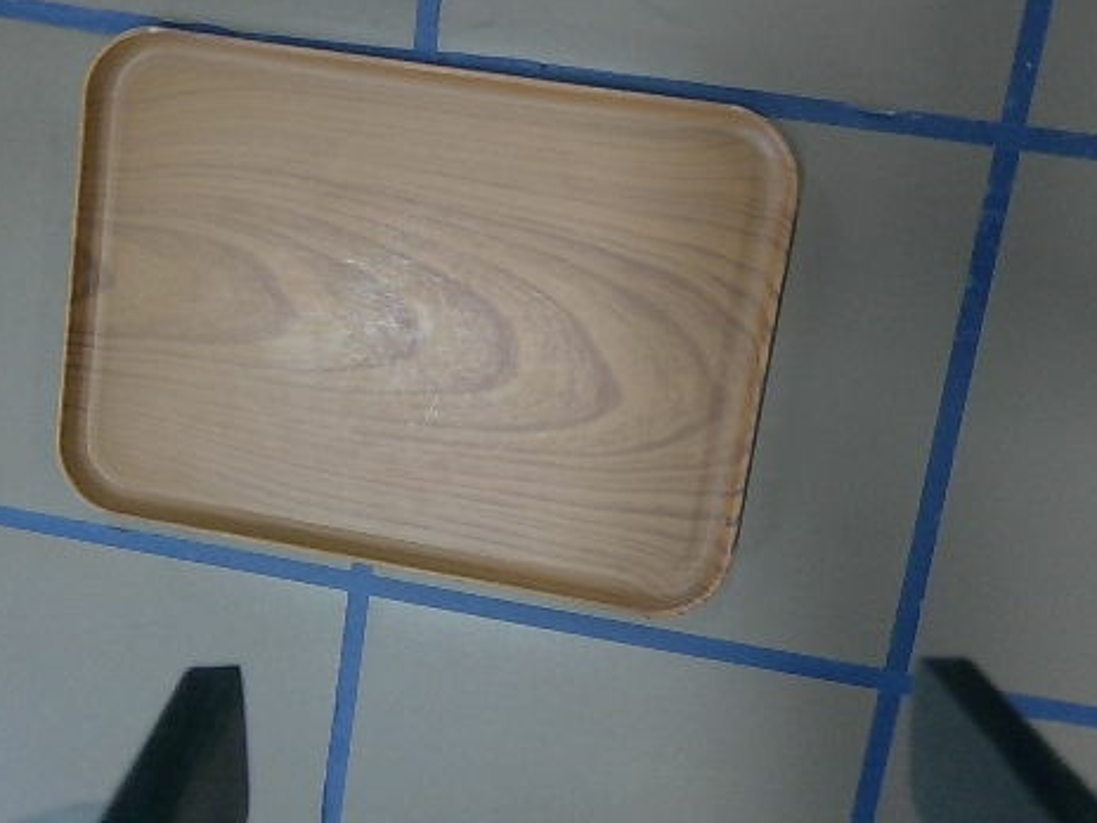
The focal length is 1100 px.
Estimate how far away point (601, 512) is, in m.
0.49
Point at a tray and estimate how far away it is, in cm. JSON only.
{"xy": [422, 320], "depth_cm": 48.7}
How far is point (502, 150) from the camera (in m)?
0.47
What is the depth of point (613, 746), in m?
0.51
